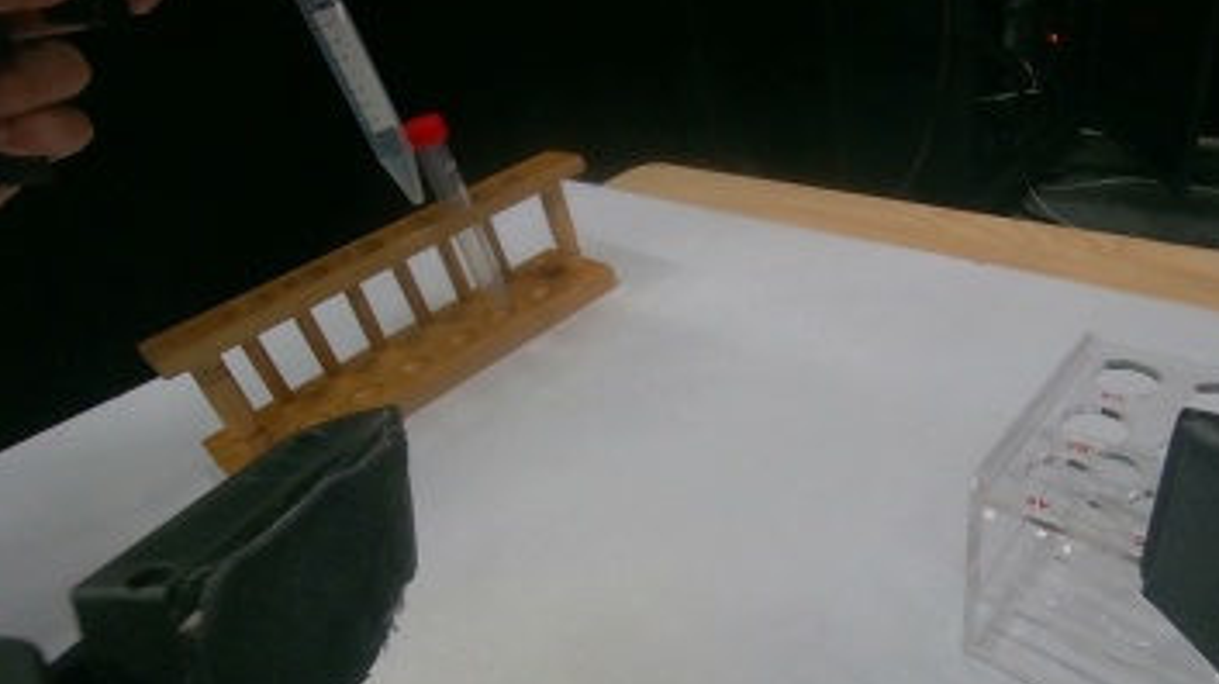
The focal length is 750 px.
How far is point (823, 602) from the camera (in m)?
0.256
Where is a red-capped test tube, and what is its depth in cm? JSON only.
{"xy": [488, 281], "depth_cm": 44.4}
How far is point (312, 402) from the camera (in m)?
0.403
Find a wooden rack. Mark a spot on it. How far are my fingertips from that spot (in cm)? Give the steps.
Where the fingertips would meet: pixel (759, 435), depth ~ 11.2 cm
Wooden rack: pixel (412, 361), depth ~ 42.2 cm
Ahead = object depth - fingertip depth = 42.2 - 11.2 = 31.0 cm
Right of the fingertips ~ -17.0 cm
Down from the fingertips ~ -2.4 cm
Total distance = sqrt(ahead**2 + right**2 + down**2) = sqrt(31.0**2 + (-17.0)**2 + (-2.4)**2) = 35.4 cm
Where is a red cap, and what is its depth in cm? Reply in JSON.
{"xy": [433, 129], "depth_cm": 37.6}
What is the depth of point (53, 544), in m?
0.371
